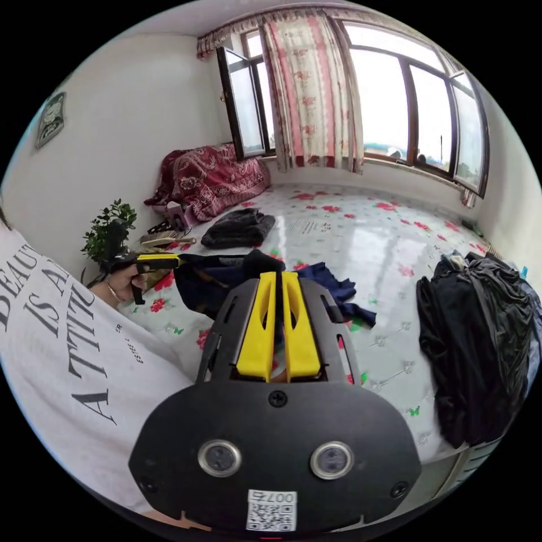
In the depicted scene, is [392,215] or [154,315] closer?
[154,315]

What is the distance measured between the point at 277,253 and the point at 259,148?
6.848ft

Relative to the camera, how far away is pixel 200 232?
4.279 ft

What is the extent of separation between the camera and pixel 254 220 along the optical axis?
101.8 cm

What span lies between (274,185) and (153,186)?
165.9 centimetres

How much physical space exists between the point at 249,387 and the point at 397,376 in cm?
61.3

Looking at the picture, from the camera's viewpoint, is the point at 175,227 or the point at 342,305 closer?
the point at 342,305

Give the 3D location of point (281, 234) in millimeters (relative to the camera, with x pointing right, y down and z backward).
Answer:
(67, -300, -1104)

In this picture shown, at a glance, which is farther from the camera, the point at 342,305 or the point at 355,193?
the point at 355,193

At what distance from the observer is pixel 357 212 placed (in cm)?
129.4

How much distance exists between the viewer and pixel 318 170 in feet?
5.948

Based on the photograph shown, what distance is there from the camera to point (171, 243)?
4.069 feet

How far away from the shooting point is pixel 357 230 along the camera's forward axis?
1058 millimetres

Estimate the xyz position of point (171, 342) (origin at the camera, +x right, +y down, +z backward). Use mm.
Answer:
(-425, 280, -562)

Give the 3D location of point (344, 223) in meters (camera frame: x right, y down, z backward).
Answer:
(0.577, -0.428, -1.153)

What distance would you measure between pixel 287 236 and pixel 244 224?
30.1 centimetres

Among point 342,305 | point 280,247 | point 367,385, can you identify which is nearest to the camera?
point 367,385

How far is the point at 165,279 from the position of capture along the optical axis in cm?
88.7

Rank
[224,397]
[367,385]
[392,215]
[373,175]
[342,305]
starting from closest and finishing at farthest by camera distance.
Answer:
[224,397] → [367,385] → [342,305] → [392,215] → [373,175]

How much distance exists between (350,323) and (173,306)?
0.827 m

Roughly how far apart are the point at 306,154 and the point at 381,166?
0.994 m

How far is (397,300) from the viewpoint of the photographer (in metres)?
0.588

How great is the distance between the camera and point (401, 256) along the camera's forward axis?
31.54 inches
